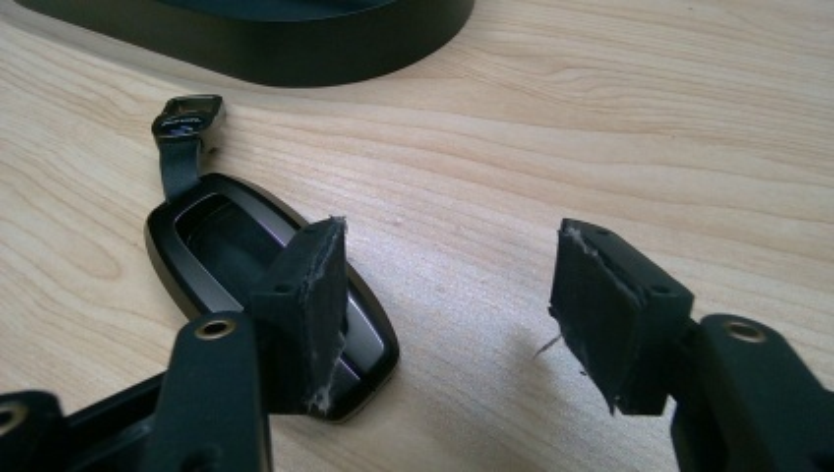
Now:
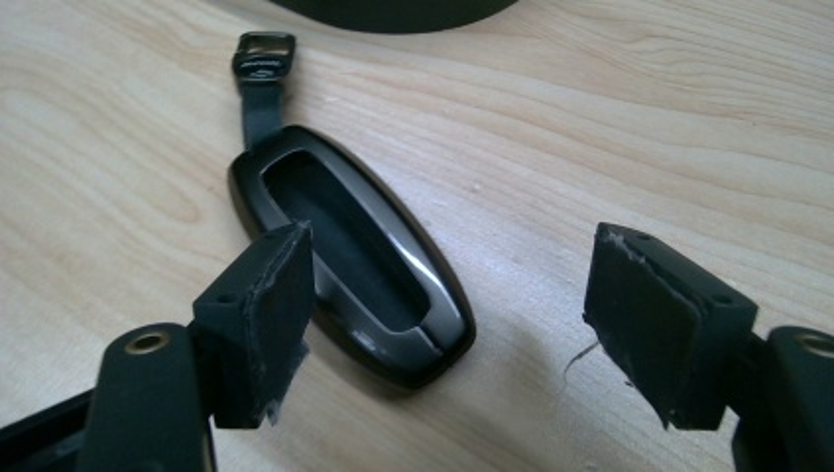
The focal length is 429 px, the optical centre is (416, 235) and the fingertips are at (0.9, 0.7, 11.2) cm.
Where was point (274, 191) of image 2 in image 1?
[194, 239]
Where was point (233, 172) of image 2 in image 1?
[149, 223]
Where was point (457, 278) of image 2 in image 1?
[381, 307]
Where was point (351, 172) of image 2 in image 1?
[268, 212]
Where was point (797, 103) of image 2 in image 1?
[712, 115]
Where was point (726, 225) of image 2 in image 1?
[653, 235]
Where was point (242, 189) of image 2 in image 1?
[156, 238]
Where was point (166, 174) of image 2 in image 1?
[92, 233]
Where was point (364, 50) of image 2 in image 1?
[293, 103]
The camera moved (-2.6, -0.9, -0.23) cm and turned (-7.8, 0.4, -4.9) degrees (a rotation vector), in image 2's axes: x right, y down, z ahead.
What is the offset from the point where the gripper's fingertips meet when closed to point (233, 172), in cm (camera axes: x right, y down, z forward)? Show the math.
Same point in image 1: (149, 223)
Lens distortion: small
Corrected for the turn = (149, 223) rotated by (7.8, -0.4, 4.9) degrees = (145, 140)
Shift in x = 145 - 233 = -88 px
Pixels from centre = 145 - 416 = -271 px
Depth = (focal length · move right - pixels from centre · move ahead) / shift = (429 · (-2.6) - (-271) · (-0.23)) / (-88) = (-1115.4 - 62.33) / (-88) = -1177.73 / (-88) = 13.4 cm
Right of the camera = (x - centre x) · depth / focal length = (233 - 416) · 13.4 / 429 = -5.7 cm
Down from the camera = (y - centre y) · depth / focal length = (172 - 235) · 13.4 / 429 = -2.0 cm
Offset = (right, down, depth) - fingertips = (-5.7, -2.0, 13.4) - (0.9, 0.7, 11.2) = (-6.6, -2.7, 2.2) cm
Would closing now pinch that exact spot? no
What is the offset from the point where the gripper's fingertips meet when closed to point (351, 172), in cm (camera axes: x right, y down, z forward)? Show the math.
Same point in image 1: (268, 212)
Lens distortion: small
Corrected for the turn = (268, 212) rotated by (7.8, -0.4, 4.9) degrees = (267, 139)
Shift in x = 267 - 351 = -84 px
Pixels from centre = 267 - 416 = -149 px
Depth = (focal length · move right - pixels from centre · move ahead) / shift = (429 · (-2.6) - (-149) · (-0.23)) / (-84) = (-1115.4 - 34.27) / (-84) = -1149.67 / (-84) = 13.7 cm
Right of the camera = (x - centre x) · depth / focal length = (351 - 416) · 13.7 / 429 = -2.1 cm
Down from the camera = (y - centre y) · depth / focal length = (172 - 235) · 13.7 / 429 = -2.0 cm
Offset = (right, down, depth) - fingertips = (-2.1, -2.0, 13.7) - (0.9, 0.7, 11.2) = (-3.0, -2.7, 2.5) cm
Would closing now pinch that exact spot? no
